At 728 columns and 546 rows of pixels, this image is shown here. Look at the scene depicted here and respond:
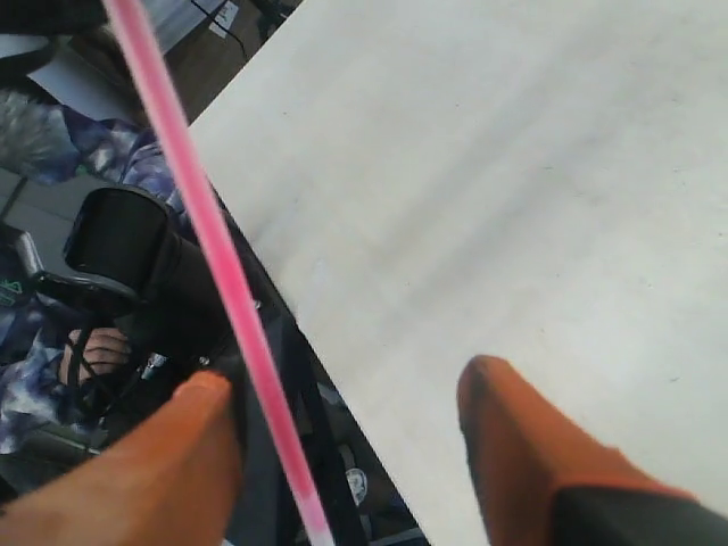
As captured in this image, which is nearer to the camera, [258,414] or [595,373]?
[595,373]

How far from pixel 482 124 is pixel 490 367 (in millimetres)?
407

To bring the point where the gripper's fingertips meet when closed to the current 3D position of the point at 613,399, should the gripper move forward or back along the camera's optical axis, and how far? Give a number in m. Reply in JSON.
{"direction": "forward", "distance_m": 0.191}

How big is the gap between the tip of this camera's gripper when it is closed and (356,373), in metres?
0.32

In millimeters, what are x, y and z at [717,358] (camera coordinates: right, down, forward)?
(182, 56, 291)

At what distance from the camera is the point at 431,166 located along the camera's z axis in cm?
50.0

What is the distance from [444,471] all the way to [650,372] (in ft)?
0.44

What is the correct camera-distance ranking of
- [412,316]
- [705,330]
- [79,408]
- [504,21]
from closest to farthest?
[705,330] < [412,316] < [79,408] < [504,21]

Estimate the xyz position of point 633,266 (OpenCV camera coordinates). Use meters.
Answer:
(0.164, 0.011, 0.342)

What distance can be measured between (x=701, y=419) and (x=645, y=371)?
0.04 meters

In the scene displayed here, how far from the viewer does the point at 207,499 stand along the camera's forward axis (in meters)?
0.09

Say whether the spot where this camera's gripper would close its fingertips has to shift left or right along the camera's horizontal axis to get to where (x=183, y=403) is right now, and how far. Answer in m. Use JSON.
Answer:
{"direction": "left", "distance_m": 0.029}

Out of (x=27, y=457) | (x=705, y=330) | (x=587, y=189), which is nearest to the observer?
(x=705, y=330)

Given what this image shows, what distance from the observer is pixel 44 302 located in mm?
430

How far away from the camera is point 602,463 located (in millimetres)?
79

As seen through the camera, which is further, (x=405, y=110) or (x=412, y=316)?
(x=405, y=110)

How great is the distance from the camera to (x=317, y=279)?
1.699 ft

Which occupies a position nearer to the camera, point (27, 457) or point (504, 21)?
point (504, 21)

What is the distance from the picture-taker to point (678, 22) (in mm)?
415

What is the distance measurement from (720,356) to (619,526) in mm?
276

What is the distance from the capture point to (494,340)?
0.38 metres

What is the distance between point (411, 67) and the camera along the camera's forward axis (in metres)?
0.60

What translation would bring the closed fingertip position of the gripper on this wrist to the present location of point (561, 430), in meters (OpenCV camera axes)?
(0.031, -0.004, -0.033)

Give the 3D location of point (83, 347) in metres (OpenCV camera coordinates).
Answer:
(-0.225, 0.079, 0.457)

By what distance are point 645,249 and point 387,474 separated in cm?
21.8

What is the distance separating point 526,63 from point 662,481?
0.35 metres

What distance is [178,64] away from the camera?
1728mm
